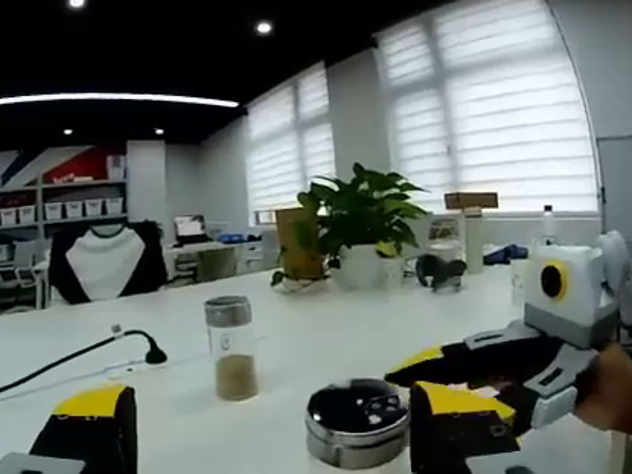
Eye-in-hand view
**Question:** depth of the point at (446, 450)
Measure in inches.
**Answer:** Looks like 2.7 in.

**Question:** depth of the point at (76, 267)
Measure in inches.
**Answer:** Looks like 36.2 in.

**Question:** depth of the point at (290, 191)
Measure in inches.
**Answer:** Looks like 147.3 in.

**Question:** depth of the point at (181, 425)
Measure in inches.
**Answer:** Looks like 11.1 in.

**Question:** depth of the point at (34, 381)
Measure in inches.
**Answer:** Looks like 12.1 in.

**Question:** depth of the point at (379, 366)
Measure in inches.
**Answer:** Looks like 17.0 in.

